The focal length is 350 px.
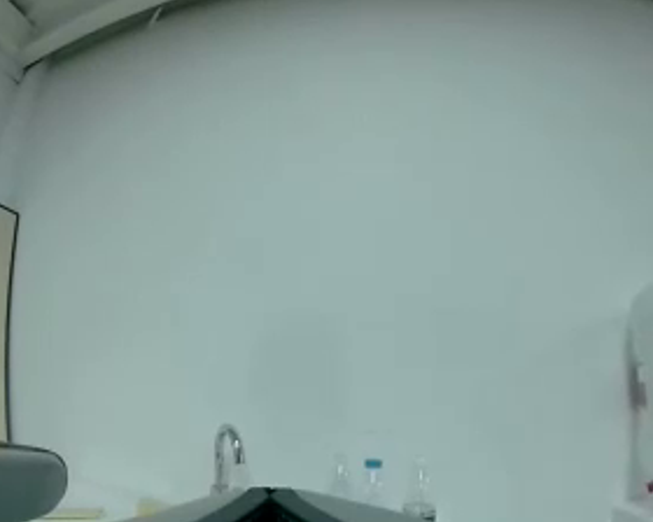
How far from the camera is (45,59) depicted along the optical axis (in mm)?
1491

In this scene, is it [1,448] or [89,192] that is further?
[89,192]

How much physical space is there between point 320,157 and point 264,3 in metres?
0.887

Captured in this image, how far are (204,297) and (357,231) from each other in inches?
17.27

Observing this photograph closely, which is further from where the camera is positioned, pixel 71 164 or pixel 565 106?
pixel 71 164

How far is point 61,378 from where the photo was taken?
0.873 metres

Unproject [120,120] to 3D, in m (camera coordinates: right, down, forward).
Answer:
(-0.774, -0.574, 1.213)

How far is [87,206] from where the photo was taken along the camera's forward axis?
1.087 m

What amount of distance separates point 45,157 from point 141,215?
0.706m

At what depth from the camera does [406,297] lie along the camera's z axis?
829 millimetres

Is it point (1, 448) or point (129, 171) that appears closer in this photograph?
point (1, 448)

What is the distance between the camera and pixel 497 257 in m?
0.834

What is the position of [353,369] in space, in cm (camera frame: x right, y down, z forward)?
(6.5, 24.7, 78.5)

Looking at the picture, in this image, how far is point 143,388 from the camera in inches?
32.69

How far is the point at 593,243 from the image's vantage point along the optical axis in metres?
0.813

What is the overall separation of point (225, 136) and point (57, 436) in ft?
3.587

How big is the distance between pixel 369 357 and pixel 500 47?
1.095 metres

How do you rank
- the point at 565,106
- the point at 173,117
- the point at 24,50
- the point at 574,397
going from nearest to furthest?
1. the point at 574,397
2. the point at 565,106
3. the point at 173,117
4. the point at 24,50

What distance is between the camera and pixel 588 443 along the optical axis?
65.1cm

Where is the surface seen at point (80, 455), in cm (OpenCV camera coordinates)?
(-72.0, 55.3, 77.7)

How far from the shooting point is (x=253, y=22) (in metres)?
1.298

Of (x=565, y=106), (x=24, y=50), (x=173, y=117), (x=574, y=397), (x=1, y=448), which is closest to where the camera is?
(x=1, y=448)

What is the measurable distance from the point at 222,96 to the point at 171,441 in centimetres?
110.5
